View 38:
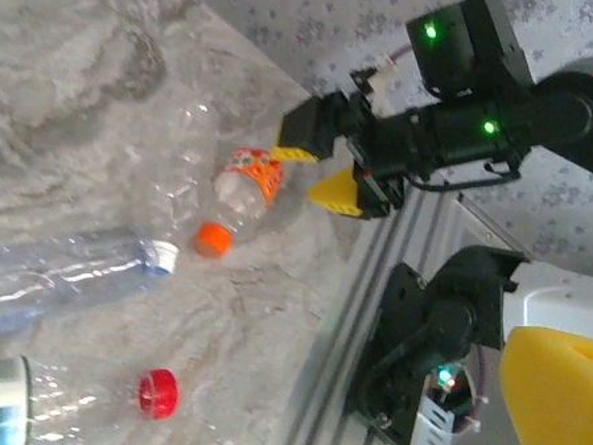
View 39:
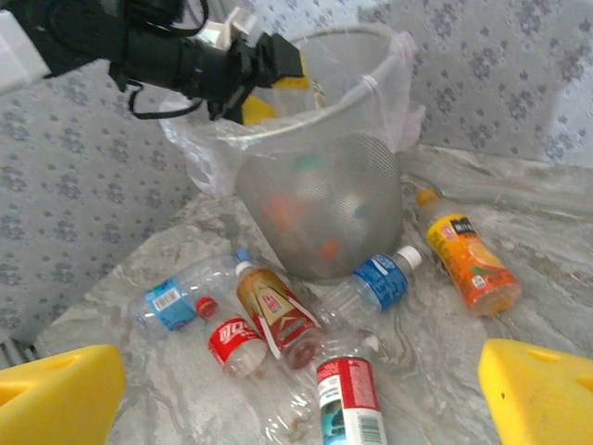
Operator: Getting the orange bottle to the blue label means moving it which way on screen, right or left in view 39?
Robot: left
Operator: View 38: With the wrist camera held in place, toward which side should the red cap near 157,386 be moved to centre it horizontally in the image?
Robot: right
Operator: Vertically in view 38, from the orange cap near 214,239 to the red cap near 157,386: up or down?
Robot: down
